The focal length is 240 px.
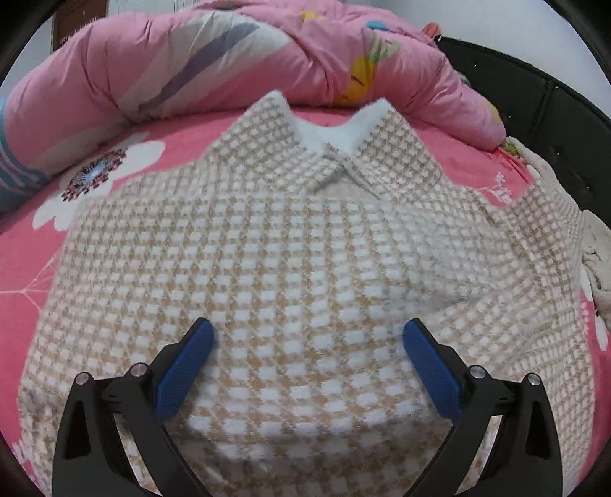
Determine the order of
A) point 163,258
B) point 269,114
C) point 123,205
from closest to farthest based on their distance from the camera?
point 163,258 < point 123,205 < point 269,114

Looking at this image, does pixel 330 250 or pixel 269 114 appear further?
pixel 269 114

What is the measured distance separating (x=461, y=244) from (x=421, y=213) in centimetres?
4.3

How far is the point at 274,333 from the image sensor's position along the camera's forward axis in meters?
0.112

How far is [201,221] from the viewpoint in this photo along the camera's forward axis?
15.0cm

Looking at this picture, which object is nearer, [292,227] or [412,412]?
[412,412]

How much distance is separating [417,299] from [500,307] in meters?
0.077

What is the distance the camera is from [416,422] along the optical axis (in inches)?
3.14

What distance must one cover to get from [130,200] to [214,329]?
142 millimetres

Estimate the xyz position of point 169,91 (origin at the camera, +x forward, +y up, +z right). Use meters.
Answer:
(0.270, 0.277, -0.229)

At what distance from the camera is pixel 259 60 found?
0.882ft

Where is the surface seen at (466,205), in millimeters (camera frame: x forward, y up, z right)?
(200, 55, 168)

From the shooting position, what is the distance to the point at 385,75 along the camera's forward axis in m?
0.333

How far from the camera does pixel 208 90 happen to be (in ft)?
0.959

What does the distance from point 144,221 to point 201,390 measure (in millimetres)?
127

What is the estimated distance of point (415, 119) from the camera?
17.11 inches

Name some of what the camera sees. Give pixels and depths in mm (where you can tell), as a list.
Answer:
- dark headboard (535,99)
- rolled pink quilt (229,65): 264 mm

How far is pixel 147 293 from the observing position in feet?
0.374
